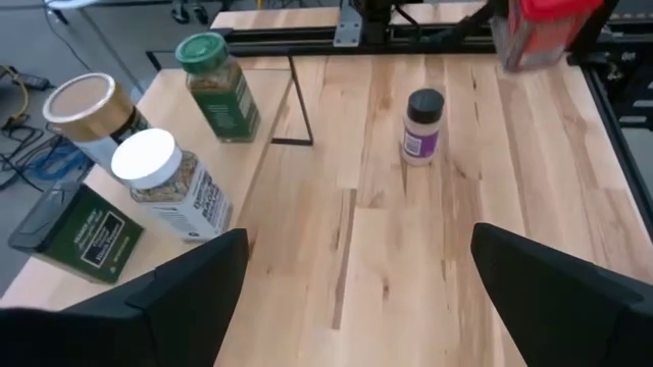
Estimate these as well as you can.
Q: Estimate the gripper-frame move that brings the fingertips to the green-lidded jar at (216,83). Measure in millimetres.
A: left: 113 mm, then up: 42 mm, then forward: 217 mm
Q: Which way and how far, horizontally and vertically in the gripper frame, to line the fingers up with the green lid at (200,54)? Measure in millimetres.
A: left: 122 mm, then up: 66 mm
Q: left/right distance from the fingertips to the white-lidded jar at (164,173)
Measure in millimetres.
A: left: 122 mm
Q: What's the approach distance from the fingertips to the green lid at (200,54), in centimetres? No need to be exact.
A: 21 cm
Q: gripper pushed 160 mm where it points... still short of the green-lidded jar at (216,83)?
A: yes
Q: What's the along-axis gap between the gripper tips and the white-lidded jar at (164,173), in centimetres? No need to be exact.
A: 12 cm
